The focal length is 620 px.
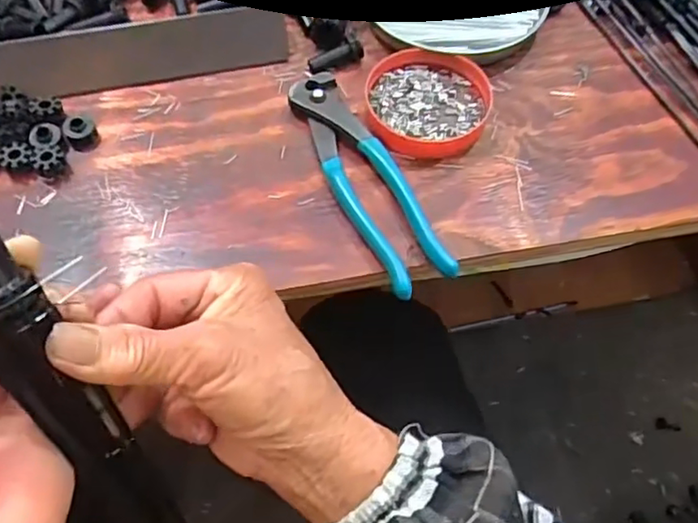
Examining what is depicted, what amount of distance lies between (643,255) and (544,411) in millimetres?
377

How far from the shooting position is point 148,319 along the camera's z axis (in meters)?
0.26

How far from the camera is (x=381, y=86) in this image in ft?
1.35

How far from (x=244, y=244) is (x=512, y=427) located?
85.5cm

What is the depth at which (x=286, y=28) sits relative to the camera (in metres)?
0.44

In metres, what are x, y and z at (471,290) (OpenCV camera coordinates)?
(0.244, 0.058, 1.240)

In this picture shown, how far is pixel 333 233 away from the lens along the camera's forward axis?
363 millimetres

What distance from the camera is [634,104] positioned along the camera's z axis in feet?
1.36

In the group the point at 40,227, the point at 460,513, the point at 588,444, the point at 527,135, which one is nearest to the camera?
the point at 460,513

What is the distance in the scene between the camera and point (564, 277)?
1201 millimetres

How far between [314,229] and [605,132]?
20.1 cm

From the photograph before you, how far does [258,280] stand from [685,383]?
1132 millimetres

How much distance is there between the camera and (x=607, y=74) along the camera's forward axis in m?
0.43

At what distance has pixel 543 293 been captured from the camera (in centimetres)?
120.1

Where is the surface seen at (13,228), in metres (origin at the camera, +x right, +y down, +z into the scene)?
(-0.195, -0.019, 0.362)

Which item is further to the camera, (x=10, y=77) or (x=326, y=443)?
(x=10, y=77)

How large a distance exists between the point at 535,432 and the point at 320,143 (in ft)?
2.79

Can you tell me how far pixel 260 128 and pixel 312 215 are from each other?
76 millimetres

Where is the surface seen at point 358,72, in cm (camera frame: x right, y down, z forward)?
(0.6, -13.0, 42.6)

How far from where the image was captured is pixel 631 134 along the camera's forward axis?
0.40 metres

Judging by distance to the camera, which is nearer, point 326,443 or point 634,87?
point 326,443

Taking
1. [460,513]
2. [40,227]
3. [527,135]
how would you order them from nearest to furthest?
[460,513] < [40,227] < [527,135]

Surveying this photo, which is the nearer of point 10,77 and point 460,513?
point 460,513
